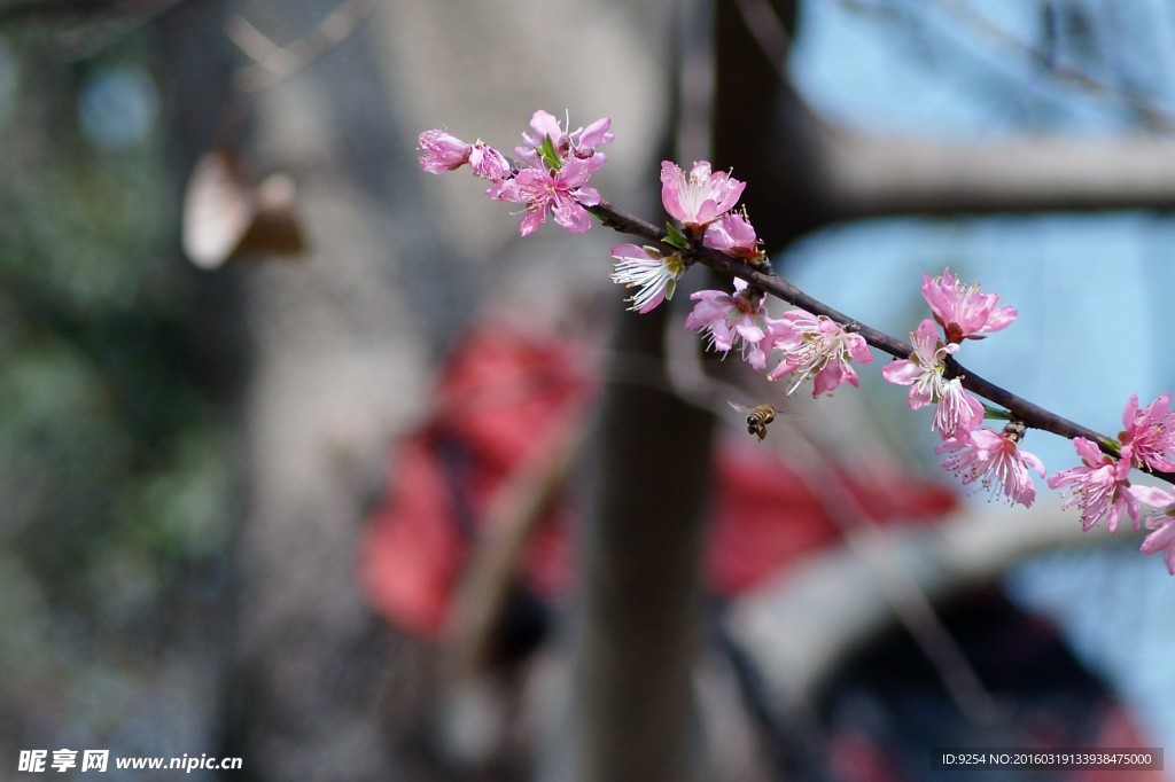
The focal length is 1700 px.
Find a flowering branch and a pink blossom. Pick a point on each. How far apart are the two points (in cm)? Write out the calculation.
Flowering branch: pixel (870, 337), depth ≈ 51.3 cm
Pink blossom: pixel (934, 383), depth ≈ 51.4 cm
Offset in the image plane ≈ 2.4 cm
Depth offset = 51.4 − 51.3 = 0.1 cm
Distance = √(offset in the image plane² + depth offset²) = √(2.4² + 0.1²) = 2.4 cm
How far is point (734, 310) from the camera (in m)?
0.527
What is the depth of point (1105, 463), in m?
0.544
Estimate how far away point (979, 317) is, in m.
0.529
